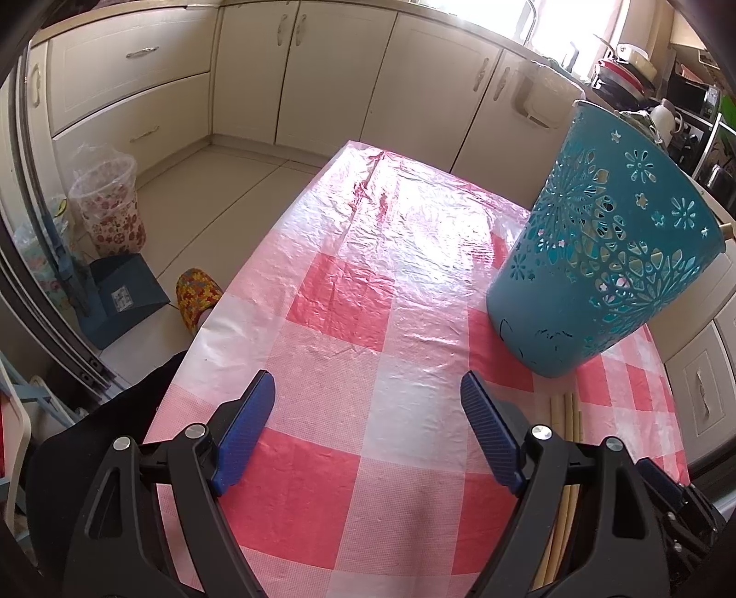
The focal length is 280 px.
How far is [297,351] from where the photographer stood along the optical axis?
136 mm

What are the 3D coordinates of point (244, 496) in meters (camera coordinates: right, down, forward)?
(-0.049, 0.080, 0.086)

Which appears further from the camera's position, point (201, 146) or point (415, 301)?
point (201, 146)

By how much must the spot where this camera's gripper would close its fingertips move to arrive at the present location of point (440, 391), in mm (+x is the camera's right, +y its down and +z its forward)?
(41, 15, 14)

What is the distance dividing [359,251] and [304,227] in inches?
1.67

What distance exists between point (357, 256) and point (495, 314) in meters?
0.105

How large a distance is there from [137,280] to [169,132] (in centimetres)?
69.6

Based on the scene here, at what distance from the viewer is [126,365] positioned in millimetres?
455

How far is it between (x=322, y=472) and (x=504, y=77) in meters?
1.093

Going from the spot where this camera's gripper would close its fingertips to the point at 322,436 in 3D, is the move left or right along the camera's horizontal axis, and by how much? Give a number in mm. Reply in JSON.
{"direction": "left", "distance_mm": 19}

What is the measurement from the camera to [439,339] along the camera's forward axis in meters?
0.166

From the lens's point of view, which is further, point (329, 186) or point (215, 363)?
point (329, 186)

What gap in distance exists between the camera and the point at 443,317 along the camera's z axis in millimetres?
179

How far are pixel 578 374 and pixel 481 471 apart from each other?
13.3 centimetres

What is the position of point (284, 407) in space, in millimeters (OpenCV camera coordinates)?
(-37, 49, 117)

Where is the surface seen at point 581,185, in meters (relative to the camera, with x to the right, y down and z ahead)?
(0.110, -0.058, 0.104)

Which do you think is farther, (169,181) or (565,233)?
(169,181)

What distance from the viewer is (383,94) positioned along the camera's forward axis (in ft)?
2.694

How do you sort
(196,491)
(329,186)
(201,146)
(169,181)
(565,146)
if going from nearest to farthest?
(196,491)
(565,146)
(329,186)
(169,181)
(201,146)

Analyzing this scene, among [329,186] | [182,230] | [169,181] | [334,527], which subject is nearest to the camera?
[334,527]

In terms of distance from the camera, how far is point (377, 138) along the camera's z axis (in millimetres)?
963

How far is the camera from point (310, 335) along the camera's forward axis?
0.471 ft

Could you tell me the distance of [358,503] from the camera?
0.097 meters

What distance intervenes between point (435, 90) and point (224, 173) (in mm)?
870

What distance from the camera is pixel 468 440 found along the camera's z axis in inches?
5.06

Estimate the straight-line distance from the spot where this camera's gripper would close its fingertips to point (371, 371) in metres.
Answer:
0.011

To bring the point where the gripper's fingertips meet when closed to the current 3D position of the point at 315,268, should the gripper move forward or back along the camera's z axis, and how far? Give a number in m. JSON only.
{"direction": "forward", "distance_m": 0.041}
